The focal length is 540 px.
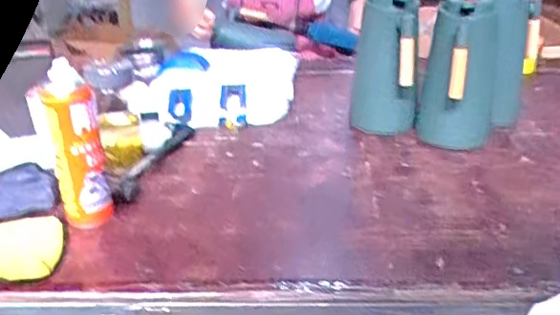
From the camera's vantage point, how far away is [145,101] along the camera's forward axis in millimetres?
1232

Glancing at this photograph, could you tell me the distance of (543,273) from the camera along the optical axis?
2.255ft

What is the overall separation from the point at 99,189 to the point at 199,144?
0.304m

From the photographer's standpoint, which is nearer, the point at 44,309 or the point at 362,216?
the point at 44,309

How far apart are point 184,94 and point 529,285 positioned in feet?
2.634

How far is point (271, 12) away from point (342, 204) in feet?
3.484

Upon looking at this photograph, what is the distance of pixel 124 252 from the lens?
722 mm

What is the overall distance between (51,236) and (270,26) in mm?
1192

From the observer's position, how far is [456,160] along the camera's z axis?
899 mm

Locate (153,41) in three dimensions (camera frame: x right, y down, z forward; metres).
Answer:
(-0.360, -0.330, 1.539)

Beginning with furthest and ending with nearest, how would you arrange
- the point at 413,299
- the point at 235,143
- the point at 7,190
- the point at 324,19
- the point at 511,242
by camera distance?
the point at 324,19 > the point at 235,143 > the point at 7,190 > the point at 511,242 > the point at 413,299

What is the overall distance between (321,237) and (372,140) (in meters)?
0.320

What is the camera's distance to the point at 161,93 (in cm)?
122.7

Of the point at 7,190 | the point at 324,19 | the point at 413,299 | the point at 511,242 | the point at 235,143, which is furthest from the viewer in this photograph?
the point at 324,19

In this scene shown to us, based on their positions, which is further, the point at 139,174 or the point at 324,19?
the point at 324,19

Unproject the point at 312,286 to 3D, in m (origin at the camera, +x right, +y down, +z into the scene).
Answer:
(0.037, 0.151, 0.632)

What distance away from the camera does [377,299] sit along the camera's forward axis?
2.043 ft

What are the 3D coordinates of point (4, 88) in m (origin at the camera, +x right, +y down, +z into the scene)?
(-1.315, -0.330, 2.583)

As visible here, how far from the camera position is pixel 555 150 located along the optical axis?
3.087 ft

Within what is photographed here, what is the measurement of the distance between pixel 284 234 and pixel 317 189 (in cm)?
11.7

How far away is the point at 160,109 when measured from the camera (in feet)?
3.816

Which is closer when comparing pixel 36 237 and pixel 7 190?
pixel 36 237

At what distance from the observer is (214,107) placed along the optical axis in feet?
3.742
